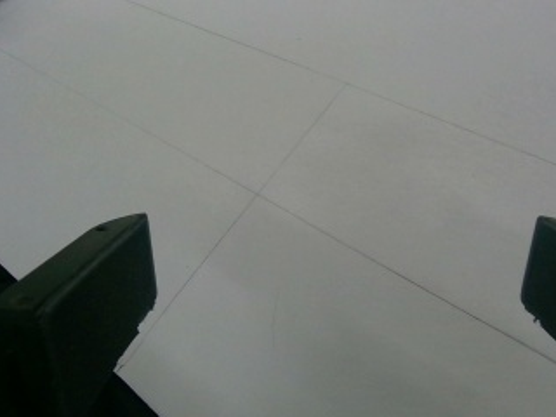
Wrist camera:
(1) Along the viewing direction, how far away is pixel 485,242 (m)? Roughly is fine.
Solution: Around 0.17 m.
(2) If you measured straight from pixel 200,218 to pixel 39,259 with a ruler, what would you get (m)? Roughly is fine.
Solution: Around 0.09 m.
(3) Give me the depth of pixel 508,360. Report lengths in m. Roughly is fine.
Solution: Around 0.15 m.
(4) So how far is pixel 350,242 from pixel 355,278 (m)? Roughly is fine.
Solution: Around 0.02 m.
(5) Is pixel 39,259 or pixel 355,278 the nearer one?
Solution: Pixel 355,278.
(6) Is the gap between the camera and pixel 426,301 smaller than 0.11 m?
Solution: No.
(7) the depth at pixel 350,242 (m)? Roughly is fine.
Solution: Around 0.19 m.
